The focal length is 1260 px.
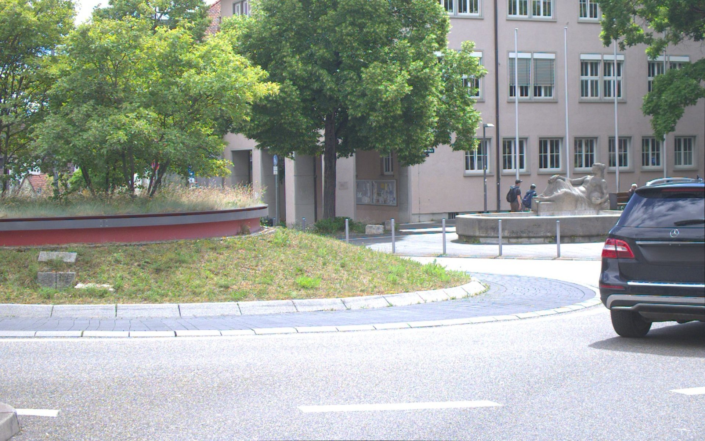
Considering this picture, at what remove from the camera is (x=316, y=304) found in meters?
16.6

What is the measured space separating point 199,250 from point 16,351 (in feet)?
18.7

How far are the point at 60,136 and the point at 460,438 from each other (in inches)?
451

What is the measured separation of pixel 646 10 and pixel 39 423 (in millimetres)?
45260

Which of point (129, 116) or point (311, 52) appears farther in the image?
point (311, 52)

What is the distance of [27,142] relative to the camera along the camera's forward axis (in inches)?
871

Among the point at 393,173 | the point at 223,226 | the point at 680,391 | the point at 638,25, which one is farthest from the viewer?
the point at 393,173

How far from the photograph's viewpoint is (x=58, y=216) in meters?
17.8

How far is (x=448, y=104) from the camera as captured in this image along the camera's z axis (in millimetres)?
47149

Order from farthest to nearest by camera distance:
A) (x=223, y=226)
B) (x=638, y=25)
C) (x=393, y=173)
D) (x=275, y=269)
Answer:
(x=393, y=173) > (x=638, y=25) > (x=223, y=226) > (x=275, y=269)

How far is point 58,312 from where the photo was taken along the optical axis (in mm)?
15588

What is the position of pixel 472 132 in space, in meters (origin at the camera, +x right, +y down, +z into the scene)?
(4.42, -3.02, 45.76)

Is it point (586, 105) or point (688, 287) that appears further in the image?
point (586, 105)

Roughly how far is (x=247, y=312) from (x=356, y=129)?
2964 cm

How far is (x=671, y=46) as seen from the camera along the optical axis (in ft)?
172

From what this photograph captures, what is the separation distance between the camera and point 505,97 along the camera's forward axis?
55.5m

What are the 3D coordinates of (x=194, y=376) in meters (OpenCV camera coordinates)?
(-1.32, 1.35, 10.68)

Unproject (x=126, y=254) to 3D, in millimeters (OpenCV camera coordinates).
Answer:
(-3122, 529, 17581)

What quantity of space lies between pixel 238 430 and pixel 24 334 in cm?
648

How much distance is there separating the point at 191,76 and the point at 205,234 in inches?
95.3

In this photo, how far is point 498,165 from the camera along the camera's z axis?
165 feet

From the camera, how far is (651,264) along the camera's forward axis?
12.9 m

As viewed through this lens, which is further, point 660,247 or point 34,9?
point 34,9
